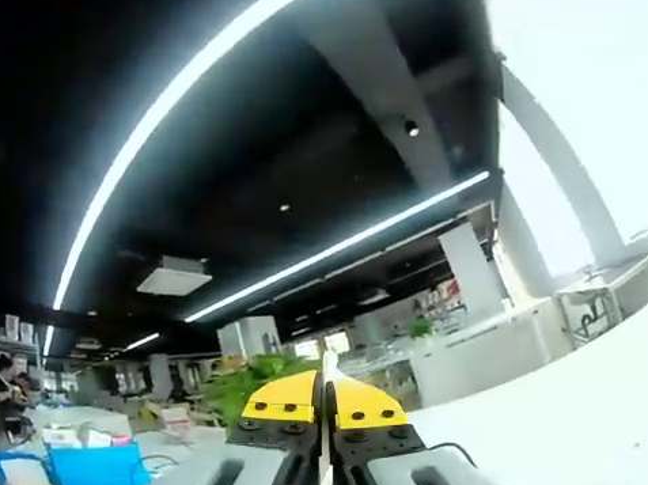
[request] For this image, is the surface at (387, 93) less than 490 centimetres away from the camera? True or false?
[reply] true
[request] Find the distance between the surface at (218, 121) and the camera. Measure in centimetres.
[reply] The camera is 203.1 centimetres from the surface at (218, 121).
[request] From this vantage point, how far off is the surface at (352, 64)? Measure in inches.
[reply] 71.9 inches or so.
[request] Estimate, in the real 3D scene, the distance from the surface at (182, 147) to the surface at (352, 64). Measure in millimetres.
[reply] Somewhere around 1521 millimetres.
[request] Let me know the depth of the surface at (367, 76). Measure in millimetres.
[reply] The camera is 1941 millimetres from the surface at (367, 76).
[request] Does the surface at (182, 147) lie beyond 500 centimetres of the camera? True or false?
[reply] false
